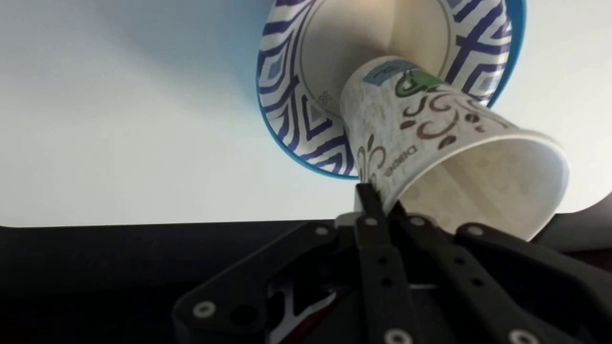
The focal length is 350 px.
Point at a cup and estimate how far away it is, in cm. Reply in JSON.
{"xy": [470, 168], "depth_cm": 19.8}
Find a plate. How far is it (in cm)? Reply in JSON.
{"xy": [453, 36], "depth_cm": 22.3}
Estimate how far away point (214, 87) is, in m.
0.270
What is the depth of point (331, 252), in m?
0.119
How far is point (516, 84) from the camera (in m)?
0.329
